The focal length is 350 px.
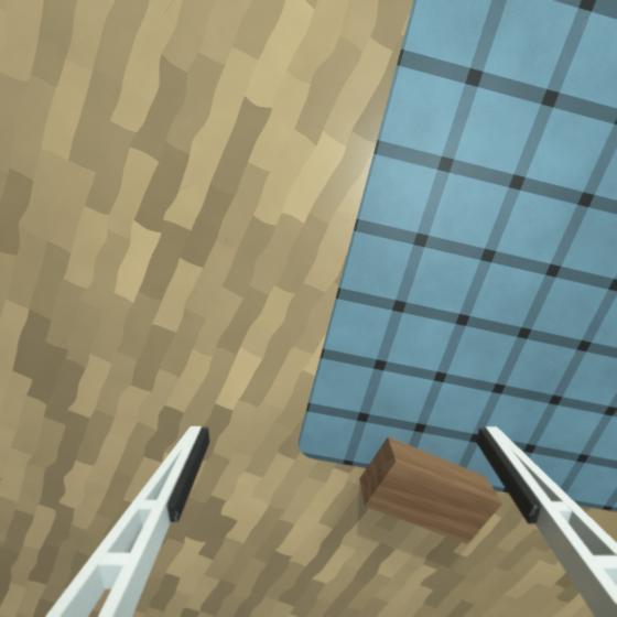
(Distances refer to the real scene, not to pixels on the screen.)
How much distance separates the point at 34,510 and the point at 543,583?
17.39 inches

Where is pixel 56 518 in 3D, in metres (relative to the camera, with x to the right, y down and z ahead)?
(-0.205, 0.171, 0.289)

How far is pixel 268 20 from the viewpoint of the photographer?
0.588 feet

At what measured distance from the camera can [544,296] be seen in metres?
0.23

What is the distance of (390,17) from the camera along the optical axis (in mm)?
179

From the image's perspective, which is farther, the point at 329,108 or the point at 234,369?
the point at 234,369

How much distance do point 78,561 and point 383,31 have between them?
44.7 cm

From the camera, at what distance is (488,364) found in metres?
0.24

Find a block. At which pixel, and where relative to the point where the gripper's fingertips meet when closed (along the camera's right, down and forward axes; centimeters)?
(428, 491), offset (7.3, 8.8, 13.4)

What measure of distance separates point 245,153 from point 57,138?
0.10m

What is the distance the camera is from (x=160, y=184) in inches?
8.06

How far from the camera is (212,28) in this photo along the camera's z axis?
0.18 m

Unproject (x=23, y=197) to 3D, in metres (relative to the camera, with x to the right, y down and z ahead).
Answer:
(-0.166, -0.064, 0.206)

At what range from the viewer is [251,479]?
0.909 feet

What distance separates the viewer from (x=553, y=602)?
328 millimetres

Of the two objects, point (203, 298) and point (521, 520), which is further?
point (521, 520)

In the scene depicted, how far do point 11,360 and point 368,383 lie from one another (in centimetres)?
24.5

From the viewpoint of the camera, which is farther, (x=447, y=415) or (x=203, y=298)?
(x=447, y=415)
